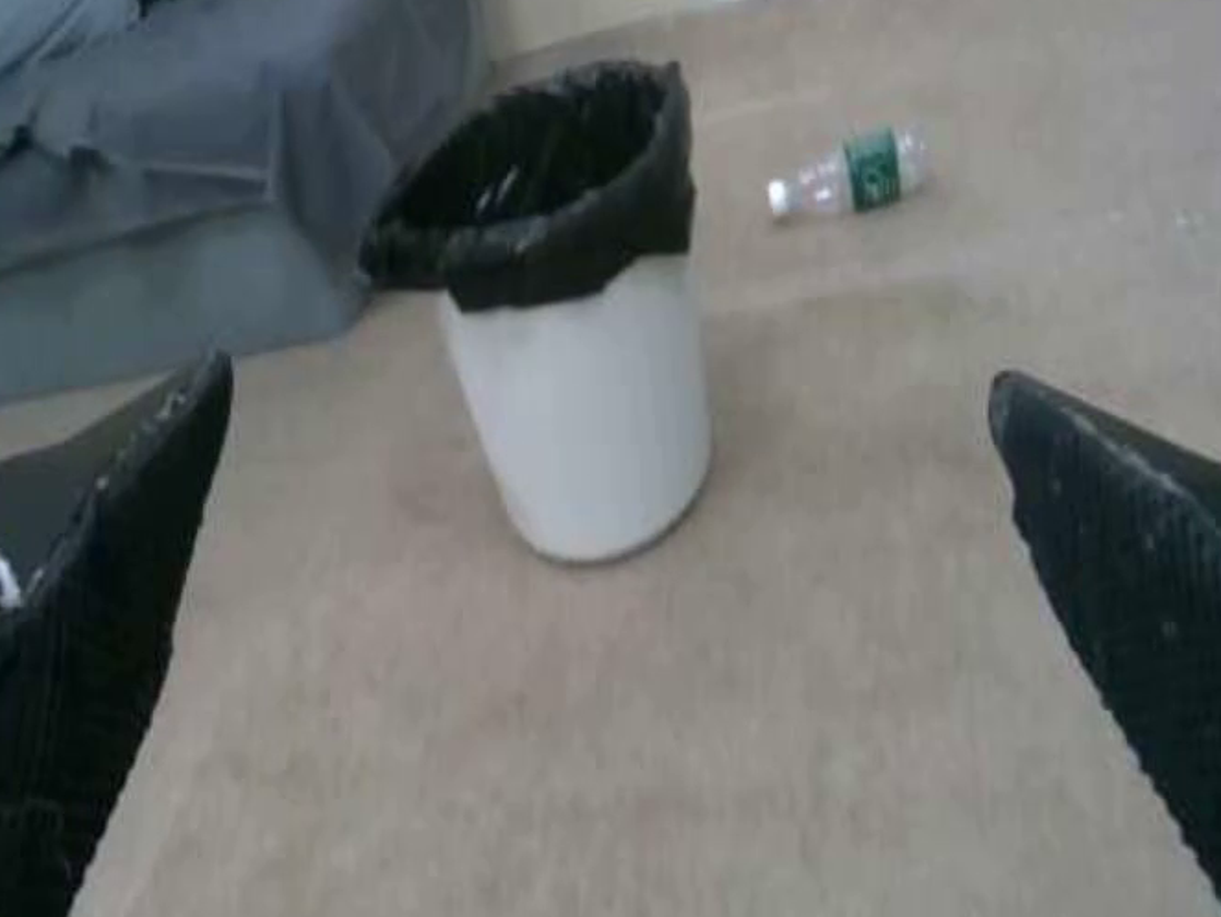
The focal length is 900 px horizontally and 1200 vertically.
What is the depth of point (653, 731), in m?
0.622
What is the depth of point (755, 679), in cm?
62.5
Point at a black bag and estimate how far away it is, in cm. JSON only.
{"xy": [552, 218], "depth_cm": 60.9}
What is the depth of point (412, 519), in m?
0.872
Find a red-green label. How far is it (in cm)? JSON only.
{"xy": [873, 157], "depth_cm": 96.9}
